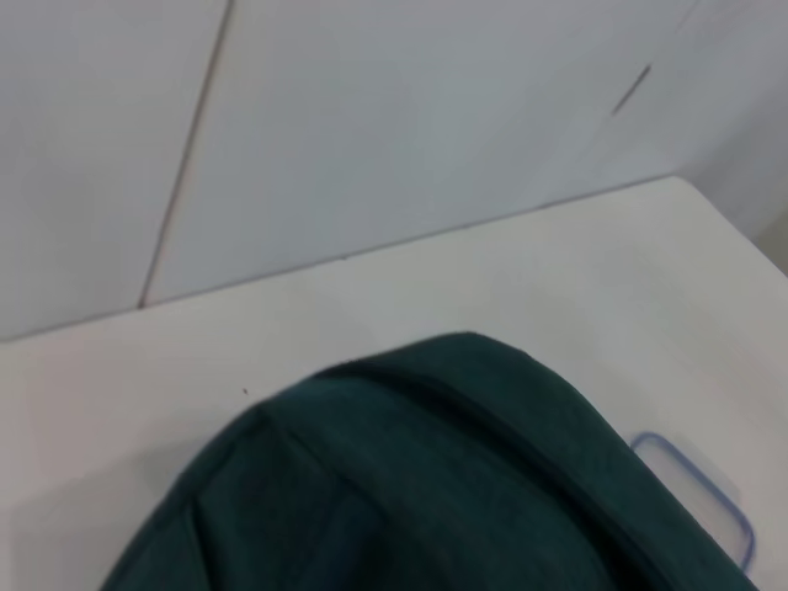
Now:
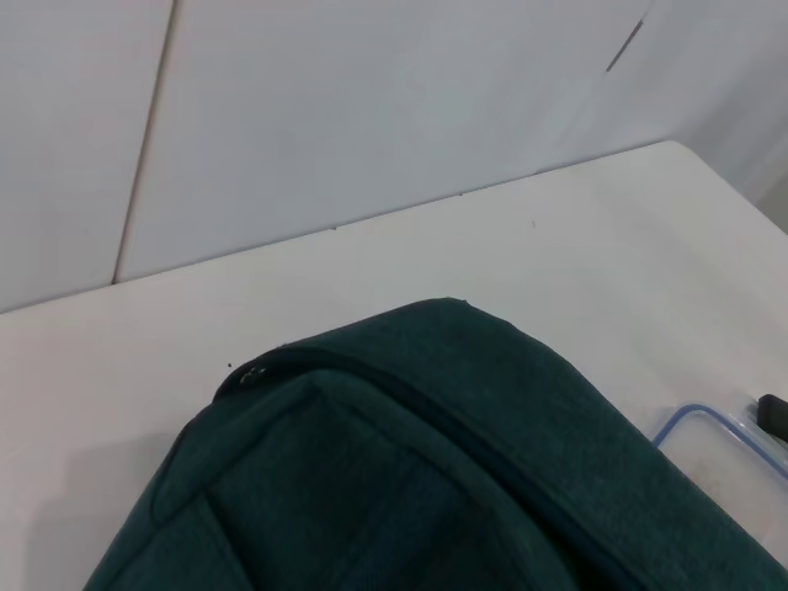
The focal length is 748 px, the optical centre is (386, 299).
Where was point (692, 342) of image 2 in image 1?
[685, 378]
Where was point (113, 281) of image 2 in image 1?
[140, 305]
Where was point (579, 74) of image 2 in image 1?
[586, 119]
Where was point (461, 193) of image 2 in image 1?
[469, 226]
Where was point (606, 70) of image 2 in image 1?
[612, 115]
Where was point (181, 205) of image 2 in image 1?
[207, 237]
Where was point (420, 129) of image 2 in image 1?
[433, 169]
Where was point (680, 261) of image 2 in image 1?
[677, 297]
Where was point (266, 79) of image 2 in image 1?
[293, 127]
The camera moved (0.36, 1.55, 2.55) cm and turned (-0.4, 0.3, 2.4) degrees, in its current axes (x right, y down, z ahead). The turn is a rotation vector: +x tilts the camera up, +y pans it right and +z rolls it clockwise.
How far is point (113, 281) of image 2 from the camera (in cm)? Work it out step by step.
In image 1: (140, 305)
Lens distortion: small
Without the rotation = (140, 305) rotated by (0.4, -0.3, -2.4) degrees = (136, 310)
Disparity in y = 310 − 281 = 29 px
Pixels from centre = 310 − 299 = 11 px
Depth = (focal length × move down − pixels from centre × move ahead) ÷ disparity = (748 × 1.55 − 11 × 2.55) ÷ 29 = (1159.4 − 28.05) ÷ 29 = 1131.35 ÷ 29 = 39.0 cm
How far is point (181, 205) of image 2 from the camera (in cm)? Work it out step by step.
In image 1: (207, 237)
Lens distortion: small
Without the rotation = (207, 237) rotated by (0.4, -0.3, -2.4) degrees = (200, 239)
Disparity in y = 239 − 205 = 34 px
Pixels from centre = 239 − 299 = -60 px
Depth = (focal length × move down − pixels from centre × move ahead) ÷ disparity = (748 × 1.55 − (-60) × 2.55) ÷ 34 = (1159.4 − (-153)) ÷ 34 = 1312.4 ÷ 34 = 38.6 cm
